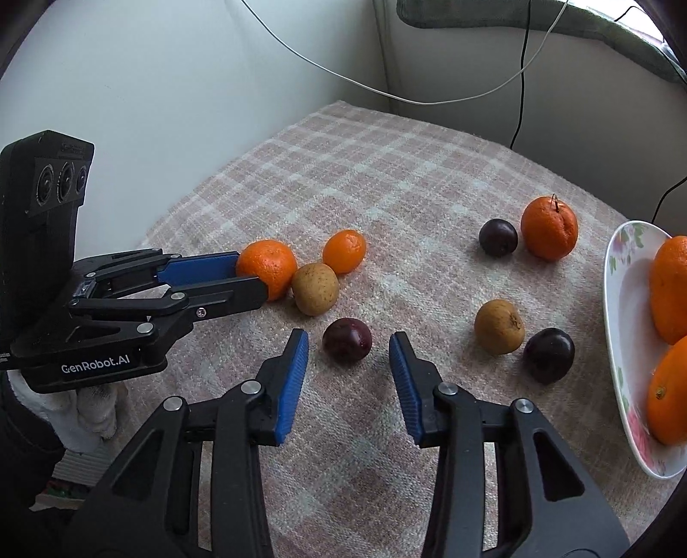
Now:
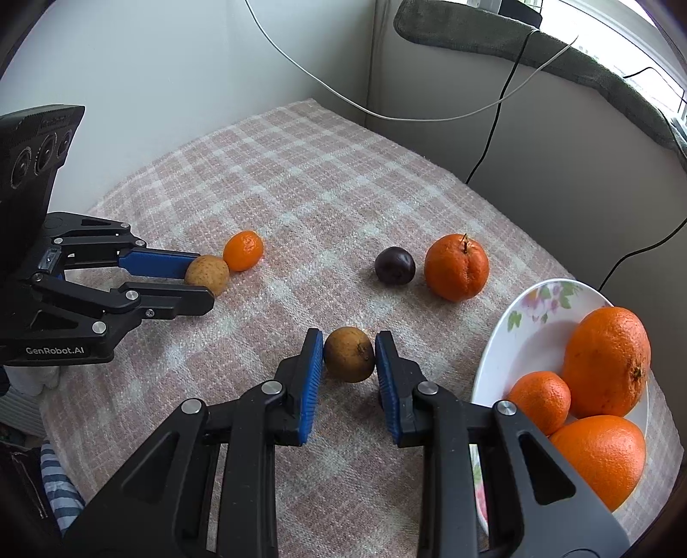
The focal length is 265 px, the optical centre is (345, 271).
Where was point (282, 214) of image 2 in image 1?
[366, 210]
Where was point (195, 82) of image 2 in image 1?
[222, 102]
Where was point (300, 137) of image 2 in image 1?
[348, 136]
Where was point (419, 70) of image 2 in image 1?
[435, 53]
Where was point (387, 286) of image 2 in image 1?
[494, 258]
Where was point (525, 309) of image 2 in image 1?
[616, 253]
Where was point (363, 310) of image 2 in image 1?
[482, 286]
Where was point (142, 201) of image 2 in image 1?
[197, 227]
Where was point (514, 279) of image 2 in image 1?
[590, 232]
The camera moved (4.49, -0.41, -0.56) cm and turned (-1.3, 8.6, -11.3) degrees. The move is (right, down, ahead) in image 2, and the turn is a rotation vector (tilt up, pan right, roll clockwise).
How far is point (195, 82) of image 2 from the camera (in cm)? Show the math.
In image 1: (222, 102)
Lens distortion: too large to triangulate
Depth ≈ 22.1 cm
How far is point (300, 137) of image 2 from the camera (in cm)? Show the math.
In image 1: (348, 136)
Lens distortion: too large to triangulate
Depth ≈ 26.9 cm
